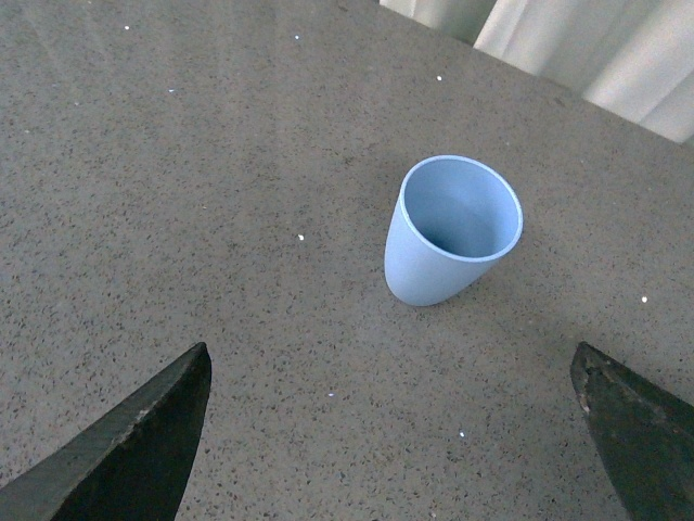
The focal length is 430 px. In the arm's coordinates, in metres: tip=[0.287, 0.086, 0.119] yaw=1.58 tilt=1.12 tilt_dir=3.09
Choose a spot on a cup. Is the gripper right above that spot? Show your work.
Cup: pixel (457, 221)
Going straight down, the gripper lands at: (312, 481)
Error right in the image ≈ 0.095 m
Error up in the image ≈ 0.170 m
Image right, in the arm's axes = (cos(yaw), sin(yaw)) = (cos(1.58), sin(1.58)) = (-0.009, 1.000)
Image up, in the arm's axes = (-sin(yaw), cos(yaw)) = (-1.000, -0.009)
Move = error right × image right + error up × image up = 0.095 × (-0.009, 1.000) + 0.170 × (-1.000, -0.009) = (-0.171, 0.093) m
Goal = tip + move = (0.287, 0.086) + (-0.171, 0.093) = (0.116, 0.179) m
Length of the move = √((-0.171)² + 0.093²) = 0.195 m
Lined up (within 0.02 m)? 0.195 ≥ 0.02, so no
